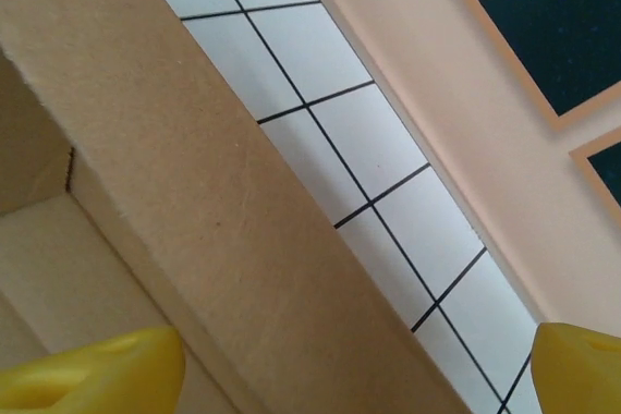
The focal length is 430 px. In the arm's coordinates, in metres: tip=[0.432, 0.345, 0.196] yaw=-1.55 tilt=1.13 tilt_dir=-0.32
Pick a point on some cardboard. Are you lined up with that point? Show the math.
Cardboard: at (187, 227)
Where the gripper would land if lowered straight down: (156, 410)
Gap right in the picture: about -0.036 m (measured in the arm's xy plane; from this camera angle, the point appears right of the landing spot)
Gap up in the picture: about 0.028 m
Picture right, in the arm's axes = (cos(yaw), sin(yaw)) = (cos(-1.55), sin(-1.55)) = (0.021, -1.000)
Picture up, in the arm's axes = (-sin(yaw), cos(yaw)) = (1.000, 0.021)
Move = gap right * picture right + gap up * picture up = -0.036 * (0.021, -1.000) + 0.028 * (1.000, 0.021) = (0.027, 0.037) m
New position = tip + move = (0.432, 0.345) + (0.027, 0.037) = (0.459, 0.382) m
Length of the move = sqrt(0.027^2 + 0.037^2) = 0.046 m
Lined up (within 0.02 m)? 0.046 >= 0.02, so no
